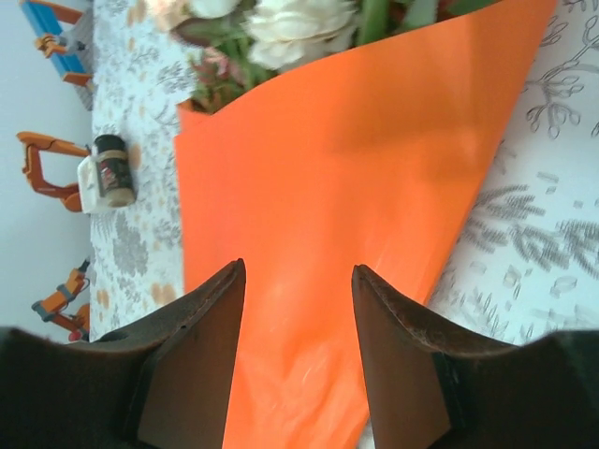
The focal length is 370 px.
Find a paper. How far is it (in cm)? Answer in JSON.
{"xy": [356, 187], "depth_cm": 20.9}
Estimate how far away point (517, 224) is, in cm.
18.4
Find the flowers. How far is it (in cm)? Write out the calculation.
Position in the image: (282, 19)
Endpoints: (250, 36), (352, 36)
Size in pixels = 352 − 250 = 102 px
True size ≈ 5.9 cm
Depth = focal length × true size ÷ size in pixels = 370 × 5.9 ÷ 102 = 21.4 cm
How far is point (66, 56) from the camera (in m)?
0.695
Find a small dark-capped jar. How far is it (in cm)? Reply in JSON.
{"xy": [113, 168], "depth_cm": 53.4}
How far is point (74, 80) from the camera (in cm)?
71.3
